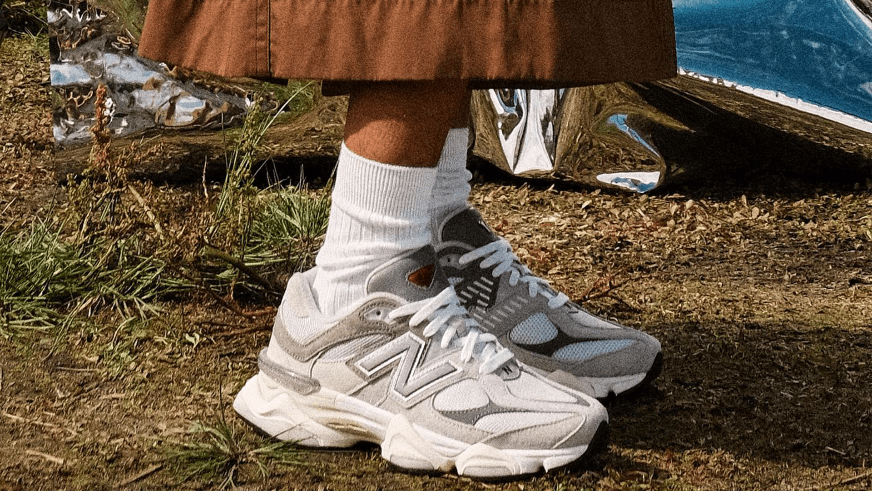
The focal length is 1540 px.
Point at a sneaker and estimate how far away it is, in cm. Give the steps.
Position in the image: (413, 382)
Opposite edges: (270, 343), (604, 432)
Span in the image = √((604 − 270)² + (432 − 343)²) = 346 px
True span ≈ 27.5 cm
Depth = focal length × true span / span in the image = 1540 × 27.5 / 346 = 122.4 cm
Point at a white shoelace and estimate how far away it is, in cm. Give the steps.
Position in the image: (454, 328)
Opposite edges: (407, 303), (507, 361)
Span in the image = √((507 − 407)² + (361 − 303)²) = 116 px
True span ≈ 9.1 cm
Depth = focal length × true span / span in the image = 1540 × 9.1 / 116 = 120.8 cm
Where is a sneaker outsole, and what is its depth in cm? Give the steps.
Position in the image: (398, 436)
Opposite edges: (233, 404), (597, 452)
Span in the image = √((597 − 233)² + (452 − 404)²) = 367 px
True span ≈ 29.0 cm
Depth = focal length × true span / span in the image = 1540 × 29.0 / 367 = 121.7 cm
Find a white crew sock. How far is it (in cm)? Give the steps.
Position in the image: (369, 225)
Opposite edges: (322, 311), (402, 166)
Span in the image = √((402 − 322)² + (311 − 166)²) = 166 px
True span ≈ 12.9 cm
Depth = focal length × true span / span in the image = 1540 × 12.9 / 166 = 119.7 cm
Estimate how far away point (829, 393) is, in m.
1.384
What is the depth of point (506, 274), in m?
1.344
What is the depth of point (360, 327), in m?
1.217
